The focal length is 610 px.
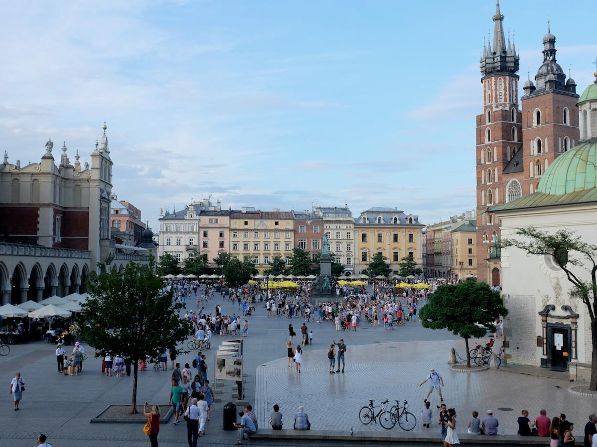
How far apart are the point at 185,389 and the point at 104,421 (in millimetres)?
2225

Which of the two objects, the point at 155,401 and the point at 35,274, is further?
the point at 35,274

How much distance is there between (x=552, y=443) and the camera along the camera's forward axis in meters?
12.7

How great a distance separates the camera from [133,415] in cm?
1624

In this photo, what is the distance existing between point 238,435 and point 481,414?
7.15 metres

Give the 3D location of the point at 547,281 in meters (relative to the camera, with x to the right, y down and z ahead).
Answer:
(10.07, 2.34, 24.39)

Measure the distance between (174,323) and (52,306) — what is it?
661 inches

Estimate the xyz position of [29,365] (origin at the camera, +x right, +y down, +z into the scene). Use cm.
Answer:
(-1069, 564, 2423)

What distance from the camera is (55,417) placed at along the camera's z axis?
1606 cm

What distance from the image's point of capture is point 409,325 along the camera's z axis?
41812mm

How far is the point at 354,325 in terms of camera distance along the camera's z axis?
3877 centimetres

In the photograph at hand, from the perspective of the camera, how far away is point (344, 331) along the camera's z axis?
1495 inches

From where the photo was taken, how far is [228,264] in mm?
72924

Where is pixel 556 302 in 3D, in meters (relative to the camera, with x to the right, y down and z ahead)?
(10.28, 3.16, 23.98)

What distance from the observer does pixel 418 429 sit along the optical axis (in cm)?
1550

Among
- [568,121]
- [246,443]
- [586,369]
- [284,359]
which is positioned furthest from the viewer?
[568,121]

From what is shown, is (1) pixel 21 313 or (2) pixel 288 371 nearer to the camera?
(2) pixel 288 371

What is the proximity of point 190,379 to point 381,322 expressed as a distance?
2689 cm

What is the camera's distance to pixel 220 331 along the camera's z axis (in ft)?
116

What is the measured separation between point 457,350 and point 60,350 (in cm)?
1850

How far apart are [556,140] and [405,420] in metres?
69.4

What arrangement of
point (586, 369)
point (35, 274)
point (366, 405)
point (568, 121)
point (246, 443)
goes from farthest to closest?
point (568, 121) > point (35, 274) > point (586, 369) > point (366, 405) > point (246, 443)

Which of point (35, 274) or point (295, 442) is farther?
point (35, 274)
